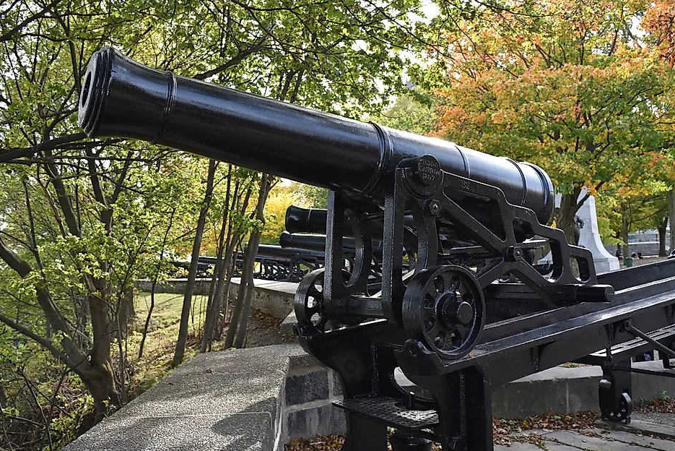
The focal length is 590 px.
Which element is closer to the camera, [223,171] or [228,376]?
[228,376]

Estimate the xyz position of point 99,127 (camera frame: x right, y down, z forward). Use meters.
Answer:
(-0.81, -0.33, 2.02)

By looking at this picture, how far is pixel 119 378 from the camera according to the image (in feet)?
21.6

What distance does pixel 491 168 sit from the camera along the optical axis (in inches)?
129

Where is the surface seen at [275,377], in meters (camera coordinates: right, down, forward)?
(-0.38, 0.93, 3.63)

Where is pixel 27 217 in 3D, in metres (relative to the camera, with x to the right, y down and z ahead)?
(-4.80, -0.12, 9.14)

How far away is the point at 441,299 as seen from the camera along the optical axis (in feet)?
8.07

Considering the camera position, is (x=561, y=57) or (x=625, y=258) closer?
(x=561, y=57)

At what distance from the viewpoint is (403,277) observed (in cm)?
299

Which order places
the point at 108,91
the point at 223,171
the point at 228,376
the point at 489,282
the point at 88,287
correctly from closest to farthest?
1. the point at 108,91
2. the point at 489,282
3. the point at 228,376
4. the point at 88,287
5. the point at 223,171

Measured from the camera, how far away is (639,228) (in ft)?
113

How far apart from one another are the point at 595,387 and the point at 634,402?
781 mm

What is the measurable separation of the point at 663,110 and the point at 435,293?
9.86m

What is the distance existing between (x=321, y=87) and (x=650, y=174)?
23.5 ft

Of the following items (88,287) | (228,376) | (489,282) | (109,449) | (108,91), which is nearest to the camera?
(108,91)

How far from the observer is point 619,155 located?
34.9 feet

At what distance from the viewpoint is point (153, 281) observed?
6539mm

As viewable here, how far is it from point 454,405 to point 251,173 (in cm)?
383

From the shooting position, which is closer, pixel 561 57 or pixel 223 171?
pixel 223 171

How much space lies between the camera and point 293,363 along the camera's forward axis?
4165 millimetres

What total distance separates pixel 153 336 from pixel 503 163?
8793mm

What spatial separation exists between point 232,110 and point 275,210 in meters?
12.6

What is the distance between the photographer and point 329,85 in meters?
6.54
